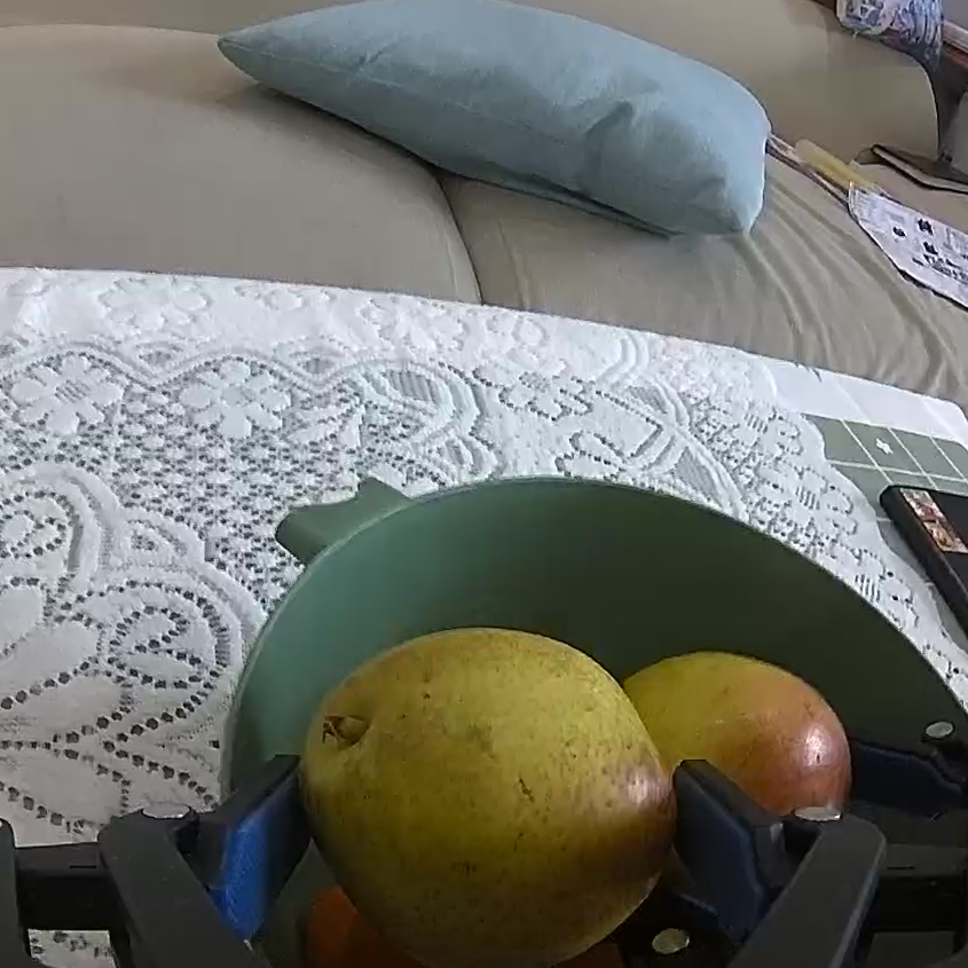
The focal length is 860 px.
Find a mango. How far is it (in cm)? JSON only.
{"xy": [748, 724], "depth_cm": 17.4}
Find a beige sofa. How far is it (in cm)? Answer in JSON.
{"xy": [95, 151], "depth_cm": 48.7}
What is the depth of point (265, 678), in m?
0.163
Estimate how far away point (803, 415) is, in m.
0.505
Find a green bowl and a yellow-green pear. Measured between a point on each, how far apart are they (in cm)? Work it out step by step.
Green bowl: at (588, 552), depth ≈ 24.2 cm
Yellow-green pear: at (485, 793), depth ≈ 11.6 cm
Offset across the image ≈ 4.5 cm
Depth offset = 24.2 - 11.6 = 12.6 cm
Distance = √(offset across the image² + depth offset²) = √(4.5² + 12.6²) = 13.4 cm
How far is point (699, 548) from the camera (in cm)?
24.6
